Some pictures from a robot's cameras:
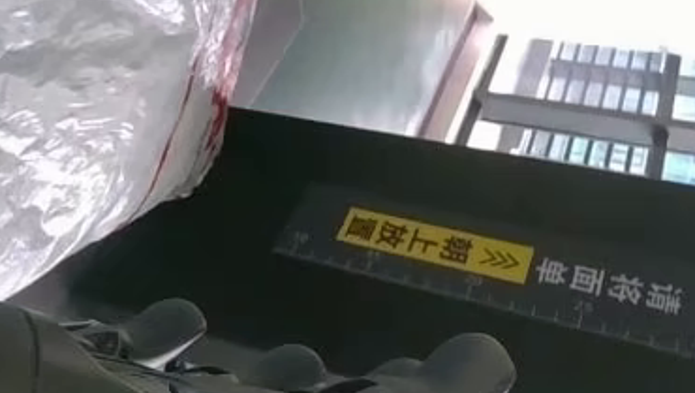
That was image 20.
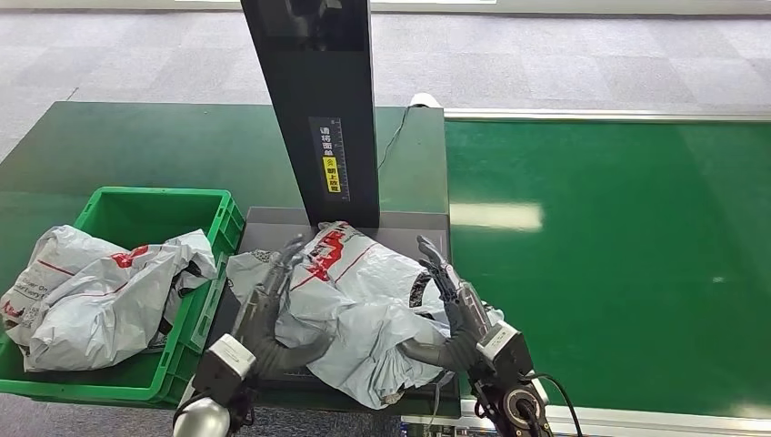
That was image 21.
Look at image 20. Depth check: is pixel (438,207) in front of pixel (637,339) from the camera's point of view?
no
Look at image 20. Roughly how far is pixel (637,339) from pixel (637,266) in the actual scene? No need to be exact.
4 cm
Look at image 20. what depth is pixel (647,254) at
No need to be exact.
37 cm
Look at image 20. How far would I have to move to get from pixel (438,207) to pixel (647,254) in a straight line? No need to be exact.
10 cm
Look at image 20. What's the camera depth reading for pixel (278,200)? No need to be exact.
42 cm
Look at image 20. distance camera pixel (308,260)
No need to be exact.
40 cm
